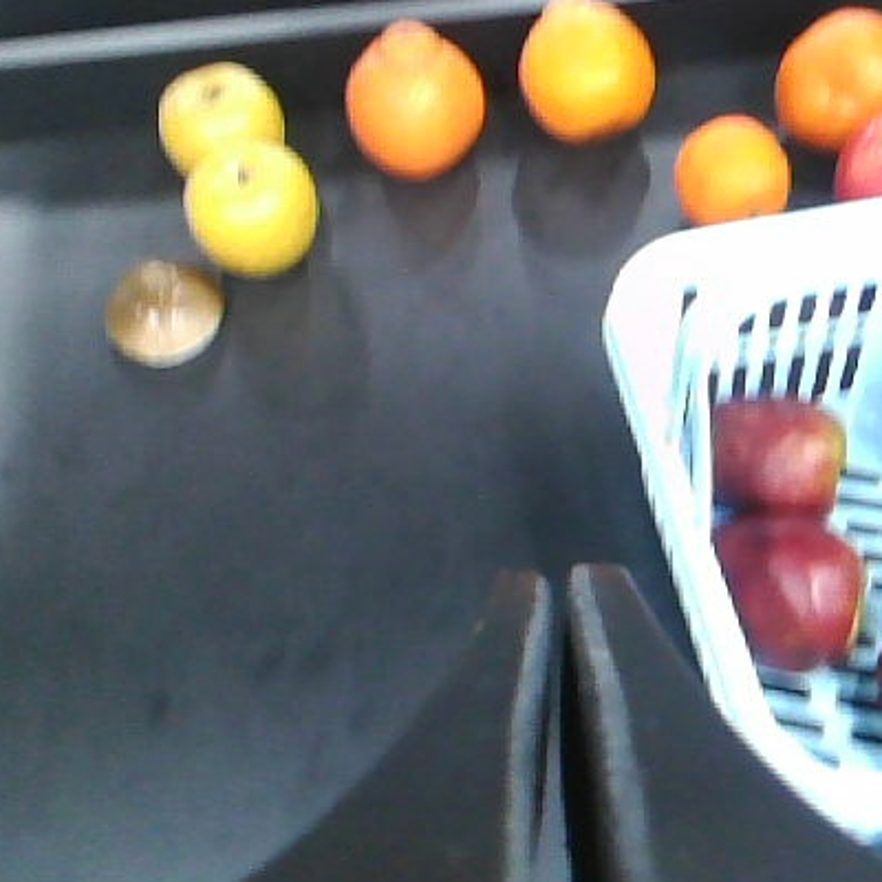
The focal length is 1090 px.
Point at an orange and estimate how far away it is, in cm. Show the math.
Position in the image: (415, 93)
Endpoints: (357, 58), (471, 149)
Span in pixels = √((471 - 357)² + (149 - 58)²) = 146 px
Real span ≈ 9.6 cm
Depth = focal length × real span / span in pixels = 1090 × 9.6 / 146 = 71.7 cm
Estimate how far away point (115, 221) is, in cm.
75.3
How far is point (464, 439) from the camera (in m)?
0.636
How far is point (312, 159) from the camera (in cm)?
78.8
